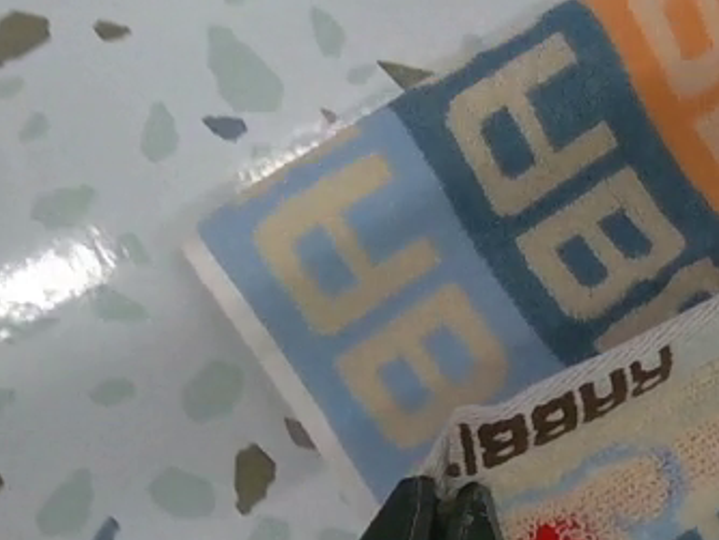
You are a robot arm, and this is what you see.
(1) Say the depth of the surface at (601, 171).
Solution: 23.8 cm
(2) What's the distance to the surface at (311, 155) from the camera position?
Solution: 24.7 cm
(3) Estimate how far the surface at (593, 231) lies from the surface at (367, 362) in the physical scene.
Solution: 7.6 cm
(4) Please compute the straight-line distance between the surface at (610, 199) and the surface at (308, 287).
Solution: 9.0 cm
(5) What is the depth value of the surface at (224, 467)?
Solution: 24.8 cm
